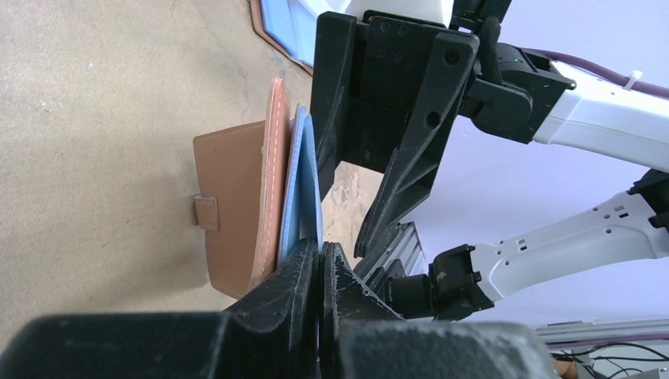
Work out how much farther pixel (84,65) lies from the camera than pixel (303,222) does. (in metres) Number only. 0.064
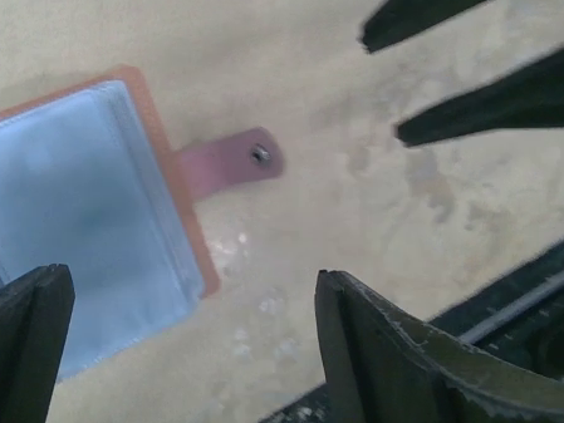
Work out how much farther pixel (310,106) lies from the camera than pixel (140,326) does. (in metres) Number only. 0.061
